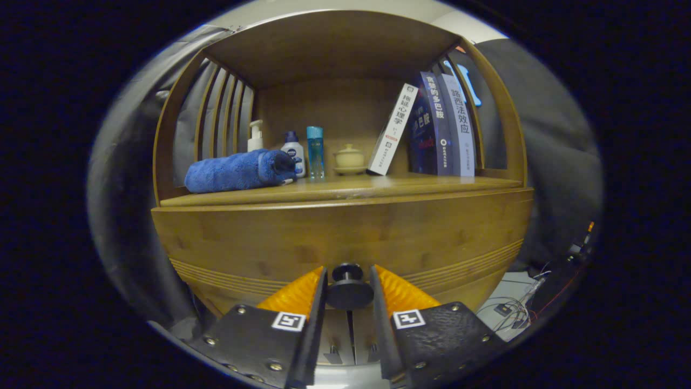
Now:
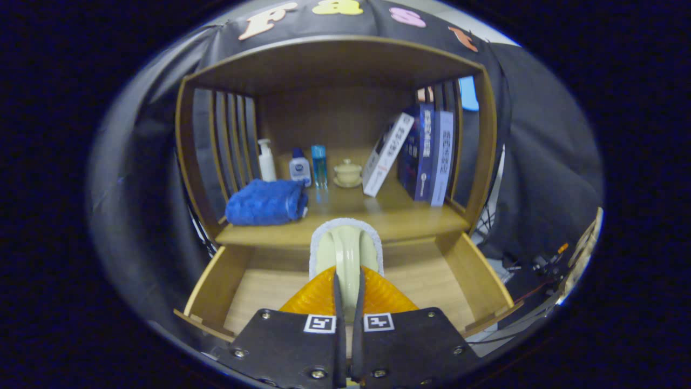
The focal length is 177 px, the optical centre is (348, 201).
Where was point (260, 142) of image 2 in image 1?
[252, 124]
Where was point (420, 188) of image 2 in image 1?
[443, 157]
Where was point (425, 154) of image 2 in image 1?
[439, 116]
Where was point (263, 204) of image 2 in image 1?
[230, 159]
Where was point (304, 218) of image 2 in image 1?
[284, 184]
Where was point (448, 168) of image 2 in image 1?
[469, 128]
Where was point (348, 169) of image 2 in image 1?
[349, 150]
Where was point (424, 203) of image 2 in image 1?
[450, 176]
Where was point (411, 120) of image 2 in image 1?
[415, 89]
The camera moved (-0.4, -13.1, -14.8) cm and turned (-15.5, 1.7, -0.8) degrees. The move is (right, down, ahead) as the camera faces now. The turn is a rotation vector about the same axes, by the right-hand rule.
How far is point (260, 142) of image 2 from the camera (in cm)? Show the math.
Match in image 1: (252, 124)
Lens distortion: too large to triangulate
Estimated depth ≈ 43.3 cm
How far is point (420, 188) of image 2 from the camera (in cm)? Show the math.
Match in image 1: (443, 157)
Lens distortion: too large to triangulate
Estimated depth ≈ 41.1 cm
